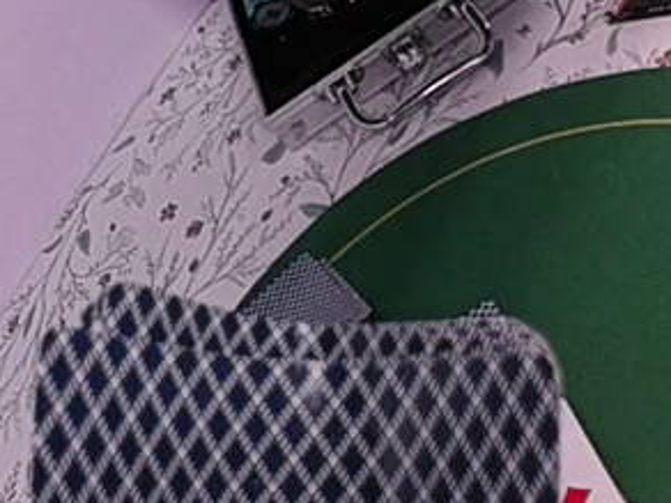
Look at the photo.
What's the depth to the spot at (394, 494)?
7 centimetres
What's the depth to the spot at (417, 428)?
7 centimetres
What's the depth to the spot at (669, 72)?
38 centimetres
